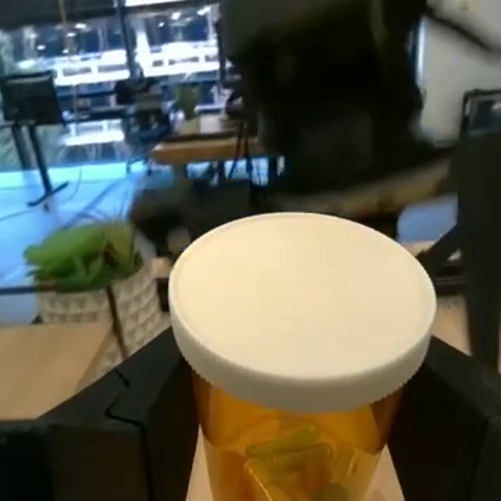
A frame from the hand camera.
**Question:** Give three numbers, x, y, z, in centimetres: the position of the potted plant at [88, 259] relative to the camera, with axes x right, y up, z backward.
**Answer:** (-16.2, -0.5, -48.0)

